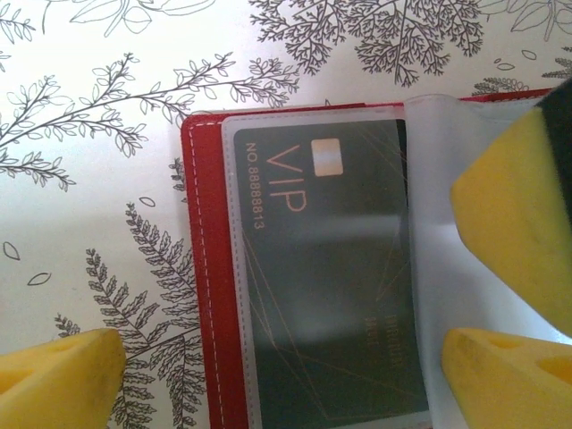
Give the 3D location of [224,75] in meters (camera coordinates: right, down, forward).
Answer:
(-0.021, -0.046, 0.115)

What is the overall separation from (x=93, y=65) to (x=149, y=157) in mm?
37

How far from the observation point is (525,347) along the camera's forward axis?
3.05 inches

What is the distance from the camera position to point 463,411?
8.9 centimetres

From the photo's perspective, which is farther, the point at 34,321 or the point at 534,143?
the point at 34,321

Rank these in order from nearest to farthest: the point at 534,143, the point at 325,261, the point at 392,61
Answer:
the point at 534,143, the point at 325,261, the point at 392,61

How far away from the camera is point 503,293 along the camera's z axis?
0.097 meters

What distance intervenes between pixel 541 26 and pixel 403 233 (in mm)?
96

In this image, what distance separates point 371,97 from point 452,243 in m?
0.054

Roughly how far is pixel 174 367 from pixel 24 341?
0.045 m

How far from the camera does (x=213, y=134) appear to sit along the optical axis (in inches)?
4.03

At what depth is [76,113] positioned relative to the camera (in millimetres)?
111

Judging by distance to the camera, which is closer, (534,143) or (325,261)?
(534,143)

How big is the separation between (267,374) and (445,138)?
8.4 cm

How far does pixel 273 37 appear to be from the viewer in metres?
0.118

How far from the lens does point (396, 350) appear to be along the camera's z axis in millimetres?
97

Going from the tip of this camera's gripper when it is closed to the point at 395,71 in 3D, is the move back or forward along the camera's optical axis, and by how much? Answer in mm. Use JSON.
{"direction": "forward", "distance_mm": 25}

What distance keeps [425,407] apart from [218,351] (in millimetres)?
60

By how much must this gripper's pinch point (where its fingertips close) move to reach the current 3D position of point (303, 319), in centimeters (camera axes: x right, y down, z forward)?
(0.2, -0.5, 0.3)

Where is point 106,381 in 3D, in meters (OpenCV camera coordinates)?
(-0.043, 0.039, 0.082)

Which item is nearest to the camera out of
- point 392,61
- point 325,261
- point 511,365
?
point 511,365

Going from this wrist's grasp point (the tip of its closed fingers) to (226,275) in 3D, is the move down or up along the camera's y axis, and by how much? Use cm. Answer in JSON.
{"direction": "up", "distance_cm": 1.7}

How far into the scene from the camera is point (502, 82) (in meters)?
0.120

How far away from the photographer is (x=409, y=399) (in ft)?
0.314

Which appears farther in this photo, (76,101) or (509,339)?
(76,101)

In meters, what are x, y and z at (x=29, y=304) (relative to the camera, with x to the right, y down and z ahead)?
(-0.077, 0.027, 0.102)

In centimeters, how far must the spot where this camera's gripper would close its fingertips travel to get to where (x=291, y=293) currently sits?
1.3
